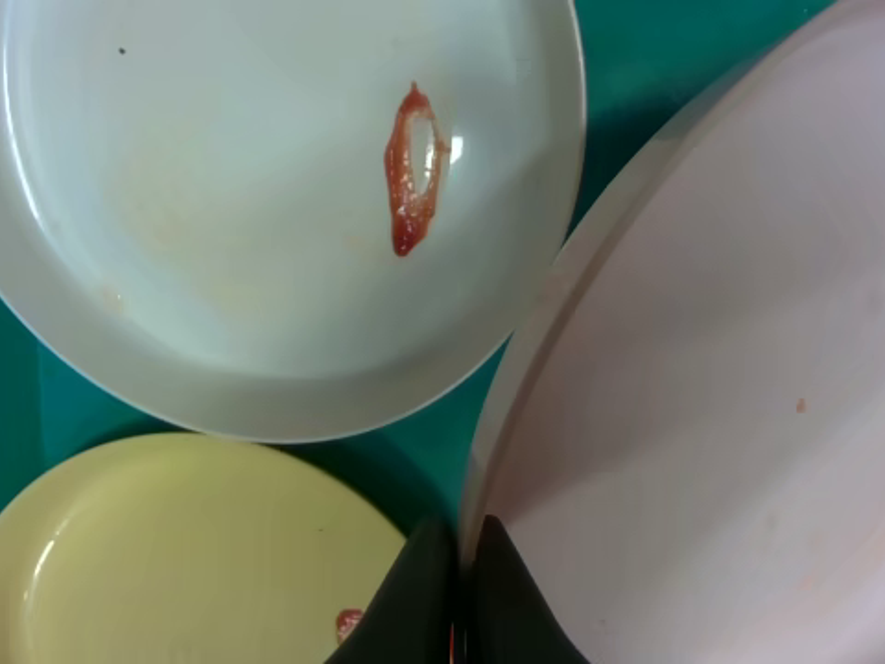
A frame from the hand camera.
Question: How far am I from the yellow-green plate at pixel (185,552), measured at the fingertips? (in meters) Roughly is fine. Answer in a sentence.
Answer: The yellow-green plate at pixel (185,552) lies roughly 0.17 metres from the fingertips.

Question: In order to align with the white plate at pixel (155,135), should the arm translate left or right? Answer in a sentence.
Answer: The lateral correction needed for the white plate at pixel (155,135) is to the left.

Question: vertical offset of the white plate at pixel (155,135) from the tool axis in the gripper's frame? (in meters) Roughly is fine. Answer in a sentence.
Answer: In the eye-in-hand camera, the up/down gap between the gripper's aim and the white plate at pixel (155,135) is 0.05 metres up.

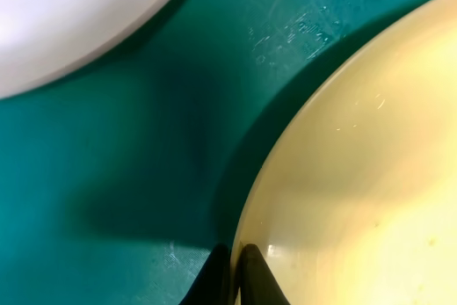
Question: How far am I from the white plate at pixel (25,39), measured at the fingertips? (in meters) Roughly is fine. Answer in a sentence.
Answer: The white plate at pixel (25,39) lies roughly 0.09 metres from the fingertips.

